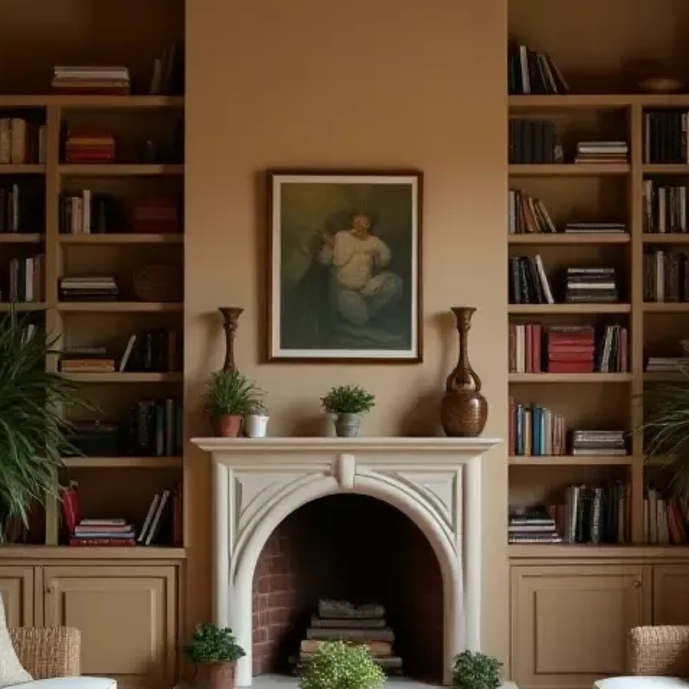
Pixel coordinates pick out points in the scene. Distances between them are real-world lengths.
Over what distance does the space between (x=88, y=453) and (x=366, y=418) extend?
1411 mm

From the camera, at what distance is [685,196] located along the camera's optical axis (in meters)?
7.49

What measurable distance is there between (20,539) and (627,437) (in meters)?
3.07

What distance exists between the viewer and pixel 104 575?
707 cm

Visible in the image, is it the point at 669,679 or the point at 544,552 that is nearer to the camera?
the point at 669,679

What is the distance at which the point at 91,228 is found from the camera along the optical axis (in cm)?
750

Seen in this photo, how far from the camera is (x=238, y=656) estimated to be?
6.90 m

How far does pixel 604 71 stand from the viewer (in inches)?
308

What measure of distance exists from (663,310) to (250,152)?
219 centimetres

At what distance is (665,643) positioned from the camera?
5978mm

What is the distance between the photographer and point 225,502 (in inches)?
276

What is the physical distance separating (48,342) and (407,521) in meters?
2.00

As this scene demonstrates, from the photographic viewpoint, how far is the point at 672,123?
24.6 feet

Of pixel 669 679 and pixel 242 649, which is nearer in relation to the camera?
pixel 669 679

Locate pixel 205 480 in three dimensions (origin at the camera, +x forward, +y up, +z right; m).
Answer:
(7.15, -0.66, -0.67)

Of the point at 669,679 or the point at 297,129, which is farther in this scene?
the point at 297,129

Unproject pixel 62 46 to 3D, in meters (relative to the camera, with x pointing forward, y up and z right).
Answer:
(7.86, 1.54, -1.46)

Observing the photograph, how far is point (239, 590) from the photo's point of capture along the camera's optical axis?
276 inches

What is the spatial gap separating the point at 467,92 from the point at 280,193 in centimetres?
104

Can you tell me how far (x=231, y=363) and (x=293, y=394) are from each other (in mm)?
339

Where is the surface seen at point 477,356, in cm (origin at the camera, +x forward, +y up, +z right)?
(724, -6, 65)
